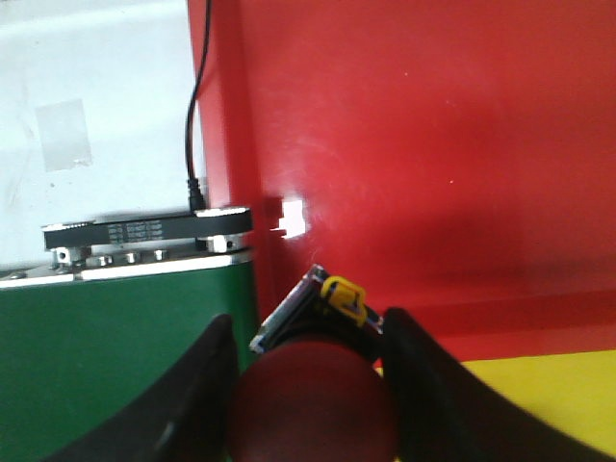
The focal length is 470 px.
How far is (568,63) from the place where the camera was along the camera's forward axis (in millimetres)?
261

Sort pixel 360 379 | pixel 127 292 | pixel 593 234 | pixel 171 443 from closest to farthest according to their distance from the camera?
pixel 171 443, pixel 360 379, pixel 127 292, pixel 593 234

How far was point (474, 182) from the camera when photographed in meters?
0.269

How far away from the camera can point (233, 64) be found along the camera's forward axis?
26.4cm

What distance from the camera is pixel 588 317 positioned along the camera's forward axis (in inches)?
9.82

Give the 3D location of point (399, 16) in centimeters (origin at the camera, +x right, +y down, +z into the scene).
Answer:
(5.3, -11.4, 26.7)

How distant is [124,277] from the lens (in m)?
0.219

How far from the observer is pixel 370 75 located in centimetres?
27.1

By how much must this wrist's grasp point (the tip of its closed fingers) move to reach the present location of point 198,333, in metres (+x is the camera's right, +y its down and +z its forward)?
(-0.052, 0.020, 0.102)

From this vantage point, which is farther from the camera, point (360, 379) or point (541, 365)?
point (541, 365)

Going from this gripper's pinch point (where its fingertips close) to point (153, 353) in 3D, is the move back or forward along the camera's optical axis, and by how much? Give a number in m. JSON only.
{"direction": "forward", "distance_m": 0.104}

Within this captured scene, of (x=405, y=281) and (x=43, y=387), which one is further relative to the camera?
(x=405, y=281)

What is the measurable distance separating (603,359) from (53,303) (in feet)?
0.960

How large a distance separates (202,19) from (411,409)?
225mm

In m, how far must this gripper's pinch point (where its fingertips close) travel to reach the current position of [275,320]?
0.028

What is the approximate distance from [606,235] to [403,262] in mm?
111

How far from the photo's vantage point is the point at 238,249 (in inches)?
8.64

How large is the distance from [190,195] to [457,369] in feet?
0.707

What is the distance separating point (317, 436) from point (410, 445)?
19 mm

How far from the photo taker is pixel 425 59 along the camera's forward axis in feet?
0.877

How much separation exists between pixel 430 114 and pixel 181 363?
0.722 feet

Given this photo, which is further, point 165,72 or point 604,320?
point 165,72

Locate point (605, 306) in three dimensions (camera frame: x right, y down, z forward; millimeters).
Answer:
(160, 46, 255)

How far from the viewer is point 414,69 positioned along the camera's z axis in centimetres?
26.8

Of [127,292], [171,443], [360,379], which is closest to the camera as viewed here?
[171,443]

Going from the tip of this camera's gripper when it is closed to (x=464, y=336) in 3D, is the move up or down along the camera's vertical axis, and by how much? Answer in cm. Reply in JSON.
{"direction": "down", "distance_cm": 2.9}

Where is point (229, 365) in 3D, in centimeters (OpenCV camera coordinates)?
(-1.6, 3.1, 10.2)
